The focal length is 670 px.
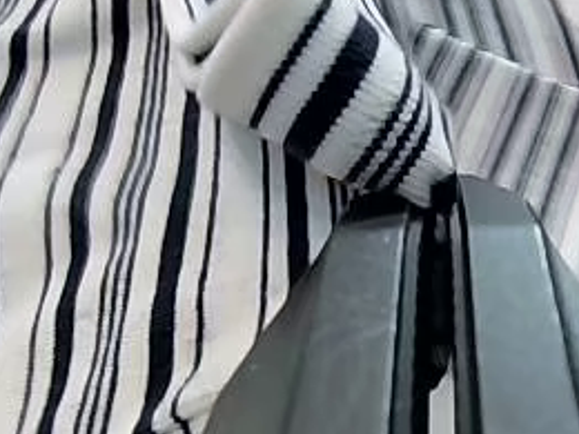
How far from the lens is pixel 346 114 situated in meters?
0.081

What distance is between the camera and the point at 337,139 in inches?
3.27

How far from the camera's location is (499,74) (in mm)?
177

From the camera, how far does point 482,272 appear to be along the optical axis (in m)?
0.069

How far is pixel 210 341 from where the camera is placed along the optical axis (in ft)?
0.474

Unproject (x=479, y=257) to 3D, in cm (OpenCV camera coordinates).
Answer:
(2.0, 0.4, 7.0)

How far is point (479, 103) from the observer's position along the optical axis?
174mm

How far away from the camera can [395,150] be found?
0.082 m

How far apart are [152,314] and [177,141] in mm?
42

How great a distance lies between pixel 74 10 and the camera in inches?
7.50

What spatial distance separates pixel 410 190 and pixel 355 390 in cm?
2.8

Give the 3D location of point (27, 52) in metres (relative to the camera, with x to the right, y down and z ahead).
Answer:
(-0.064, -0.042, 0.187)

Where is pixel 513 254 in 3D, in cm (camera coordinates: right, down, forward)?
(2.4, 0.4, 7.0)

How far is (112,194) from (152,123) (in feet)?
0.064

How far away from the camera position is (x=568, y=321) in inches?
2.46
